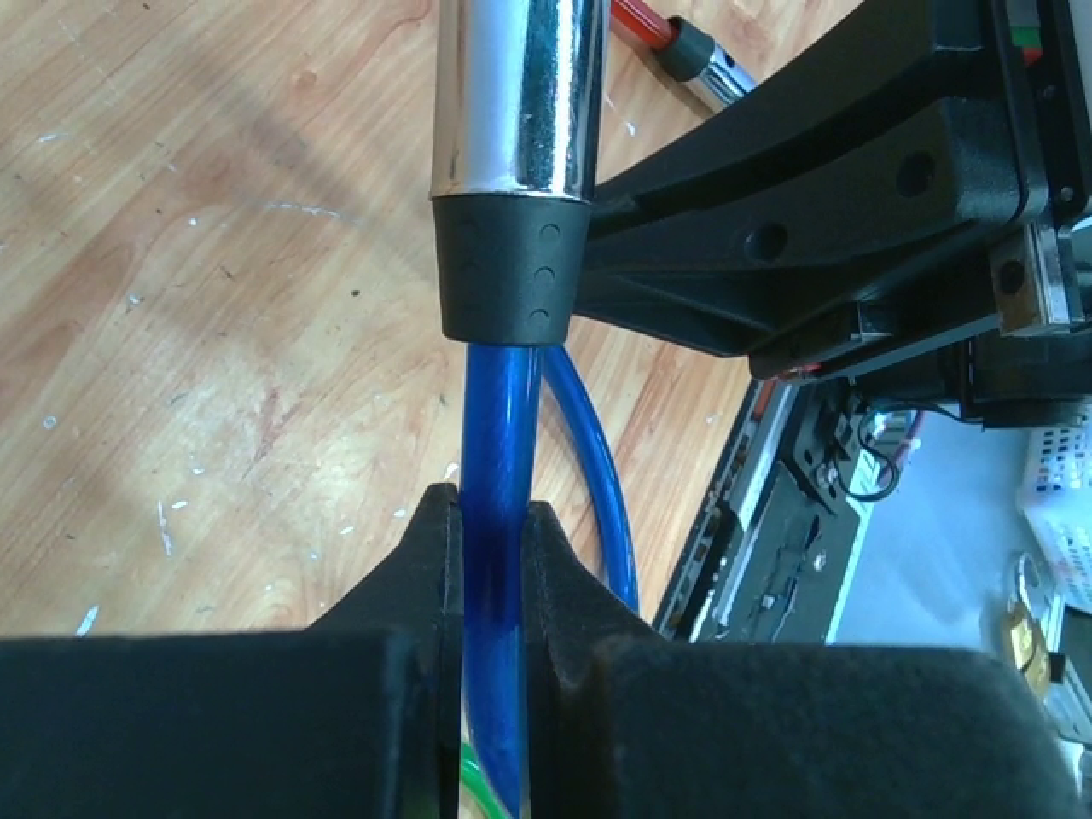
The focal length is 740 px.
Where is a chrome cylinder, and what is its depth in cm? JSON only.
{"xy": [519, 46], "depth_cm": 9.4}
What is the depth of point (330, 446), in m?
0.242
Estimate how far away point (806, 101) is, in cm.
15.2
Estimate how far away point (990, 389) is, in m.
0.373
